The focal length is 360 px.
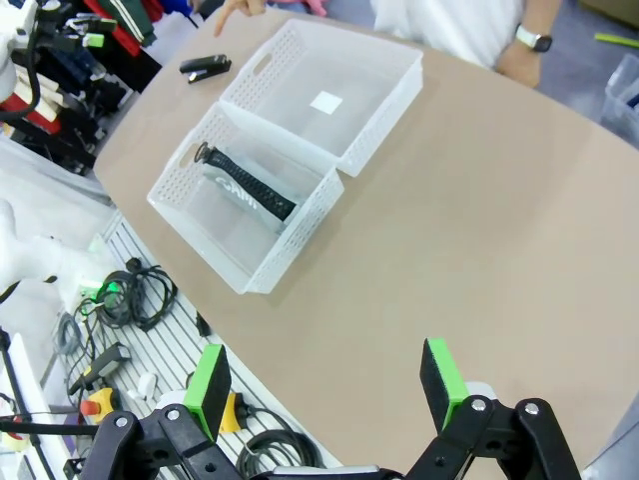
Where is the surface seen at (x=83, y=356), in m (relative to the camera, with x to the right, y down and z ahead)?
(-0.666, 0.306, 0.841)

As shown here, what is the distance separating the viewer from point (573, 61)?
131.0 cm

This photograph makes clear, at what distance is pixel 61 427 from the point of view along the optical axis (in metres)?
0.523

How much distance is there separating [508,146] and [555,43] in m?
1.596

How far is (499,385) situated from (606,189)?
0.299 m

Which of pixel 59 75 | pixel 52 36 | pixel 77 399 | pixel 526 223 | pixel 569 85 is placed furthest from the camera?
pixel 59 75

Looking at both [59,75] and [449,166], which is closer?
[449,166]

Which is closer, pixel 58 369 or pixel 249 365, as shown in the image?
pixel 249 365

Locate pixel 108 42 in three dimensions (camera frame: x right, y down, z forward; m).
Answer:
(-1.111, -1.076, 1.462)

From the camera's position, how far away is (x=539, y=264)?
0.396 meters

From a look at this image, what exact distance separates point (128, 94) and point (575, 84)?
3.407 metres

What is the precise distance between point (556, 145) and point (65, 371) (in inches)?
51.70

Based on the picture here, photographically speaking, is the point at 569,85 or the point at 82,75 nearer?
the point at 569,85

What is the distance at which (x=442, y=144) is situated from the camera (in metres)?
0.490

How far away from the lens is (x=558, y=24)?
138.7 centimetres

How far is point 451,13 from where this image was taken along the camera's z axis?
513mm

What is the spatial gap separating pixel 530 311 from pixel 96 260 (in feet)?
3.222

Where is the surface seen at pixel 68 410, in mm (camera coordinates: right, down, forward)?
(-997, 644, 1091)

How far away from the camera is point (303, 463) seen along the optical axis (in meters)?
0.543

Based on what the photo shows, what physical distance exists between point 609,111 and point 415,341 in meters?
1.480

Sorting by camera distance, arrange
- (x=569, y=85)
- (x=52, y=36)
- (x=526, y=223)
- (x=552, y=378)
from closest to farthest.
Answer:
(x=552, y=378)
(x=526, y=223)
(x=52, y=36)
(x=569, y=85)

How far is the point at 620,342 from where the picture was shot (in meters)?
0.327

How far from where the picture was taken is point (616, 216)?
36.6 centimetres
